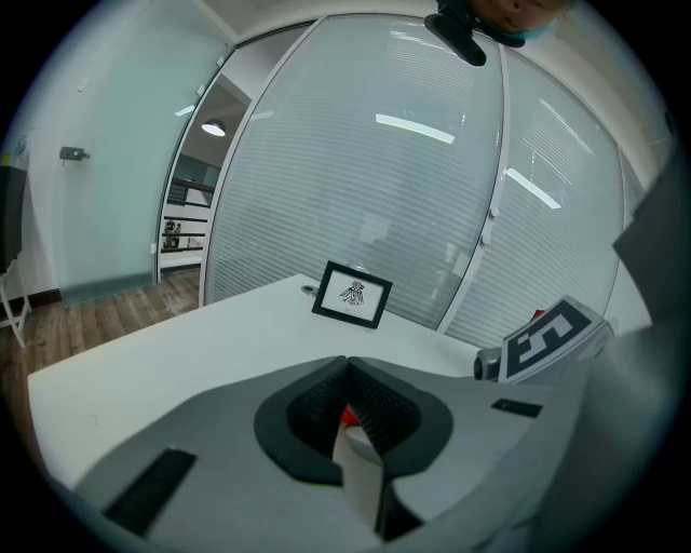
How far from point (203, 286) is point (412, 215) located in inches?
40.80

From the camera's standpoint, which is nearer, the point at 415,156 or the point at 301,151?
the point at 415,156

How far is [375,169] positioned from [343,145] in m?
0.15

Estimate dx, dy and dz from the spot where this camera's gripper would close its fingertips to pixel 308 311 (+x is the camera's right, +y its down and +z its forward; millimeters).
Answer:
(-85, 24, 215)

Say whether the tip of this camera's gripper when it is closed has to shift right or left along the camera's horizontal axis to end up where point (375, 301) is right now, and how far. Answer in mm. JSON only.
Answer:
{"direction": "right", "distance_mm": 57}

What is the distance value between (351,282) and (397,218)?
283mm

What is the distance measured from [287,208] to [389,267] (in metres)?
0.41

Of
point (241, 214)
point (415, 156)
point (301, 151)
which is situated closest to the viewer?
point (415, 156)

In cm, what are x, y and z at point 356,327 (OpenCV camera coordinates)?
(2.4, 11.3, 33.1)

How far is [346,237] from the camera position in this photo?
1.719 feet

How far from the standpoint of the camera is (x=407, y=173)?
45.0 centimetres

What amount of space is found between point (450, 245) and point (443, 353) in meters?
0.32

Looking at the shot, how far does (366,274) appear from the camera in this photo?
0.34m

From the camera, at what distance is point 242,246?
24.47 inches

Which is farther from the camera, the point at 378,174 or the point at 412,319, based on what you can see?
the point at 412,319

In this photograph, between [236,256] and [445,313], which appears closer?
[445,313]

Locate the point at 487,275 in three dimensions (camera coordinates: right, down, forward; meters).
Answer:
(0.470, 0.006, 0.438)

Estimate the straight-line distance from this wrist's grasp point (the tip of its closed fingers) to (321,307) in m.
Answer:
0.23

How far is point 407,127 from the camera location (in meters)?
0.42

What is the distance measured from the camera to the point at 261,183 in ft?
1.83

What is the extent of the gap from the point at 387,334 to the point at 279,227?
1.683ft

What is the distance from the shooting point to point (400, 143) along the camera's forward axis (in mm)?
436

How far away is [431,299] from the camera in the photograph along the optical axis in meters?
0.49

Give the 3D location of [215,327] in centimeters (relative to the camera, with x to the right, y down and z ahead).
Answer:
(-17.8, 7.4, 18.2)

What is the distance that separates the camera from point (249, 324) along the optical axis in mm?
221

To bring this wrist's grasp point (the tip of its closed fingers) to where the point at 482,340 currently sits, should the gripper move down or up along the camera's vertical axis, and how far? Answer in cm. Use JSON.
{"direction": "down", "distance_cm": 19.0}

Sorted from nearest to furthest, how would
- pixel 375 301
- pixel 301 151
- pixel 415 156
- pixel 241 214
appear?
1. pixel 375 301
2. pixel 415 156
3. pixel 301 151
4. pixel 241 214
